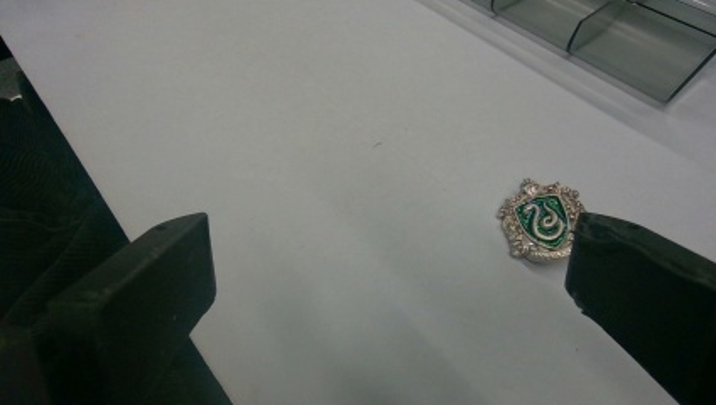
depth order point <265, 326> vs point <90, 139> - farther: point <90, 139>
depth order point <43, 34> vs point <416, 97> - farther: point <43, 34>
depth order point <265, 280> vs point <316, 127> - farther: point <316, 127>
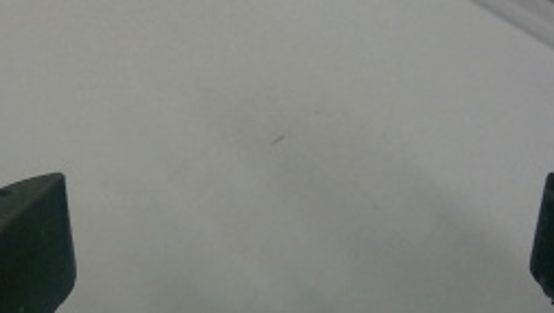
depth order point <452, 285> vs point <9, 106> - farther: point <9, 106>
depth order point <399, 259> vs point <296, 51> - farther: point <296, 51>
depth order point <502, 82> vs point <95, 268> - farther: point <502, 82>
